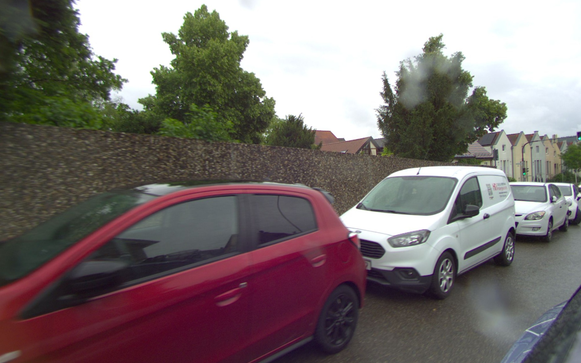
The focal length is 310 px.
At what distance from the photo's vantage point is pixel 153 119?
16.5 meters

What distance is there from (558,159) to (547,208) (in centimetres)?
8018

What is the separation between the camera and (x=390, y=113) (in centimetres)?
1686

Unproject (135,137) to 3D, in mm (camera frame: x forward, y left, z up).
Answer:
(5368, 2725, 734)

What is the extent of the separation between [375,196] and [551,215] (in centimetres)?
537

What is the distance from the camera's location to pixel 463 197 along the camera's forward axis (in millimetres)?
4399

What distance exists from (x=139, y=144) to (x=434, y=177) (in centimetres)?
502

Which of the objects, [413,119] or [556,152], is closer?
[413,119]

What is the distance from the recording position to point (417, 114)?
15.3 meters

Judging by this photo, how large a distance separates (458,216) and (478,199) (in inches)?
37.9

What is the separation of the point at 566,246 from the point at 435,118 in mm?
9676

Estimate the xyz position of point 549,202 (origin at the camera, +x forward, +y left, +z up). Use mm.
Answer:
(7976, -6685, -516)

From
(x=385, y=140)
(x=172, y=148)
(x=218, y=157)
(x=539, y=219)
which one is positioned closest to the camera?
(x=172, y=148)

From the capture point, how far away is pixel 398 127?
16499 millimetres

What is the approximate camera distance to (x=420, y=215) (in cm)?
414

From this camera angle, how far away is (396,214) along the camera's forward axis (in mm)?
4290

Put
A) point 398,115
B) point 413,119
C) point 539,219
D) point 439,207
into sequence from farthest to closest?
point 398,115
point 413,119
point 539,219
point 439,207

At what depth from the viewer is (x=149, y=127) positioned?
1626cm

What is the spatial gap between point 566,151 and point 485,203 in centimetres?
8075

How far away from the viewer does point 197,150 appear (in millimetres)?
6112

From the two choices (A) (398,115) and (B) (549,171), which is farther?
(B) (549,171)

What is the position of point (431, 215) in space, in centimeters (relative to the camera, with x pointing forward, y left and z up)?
(407, -186, -43)

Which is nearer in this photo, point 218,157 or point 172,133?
point 172,133
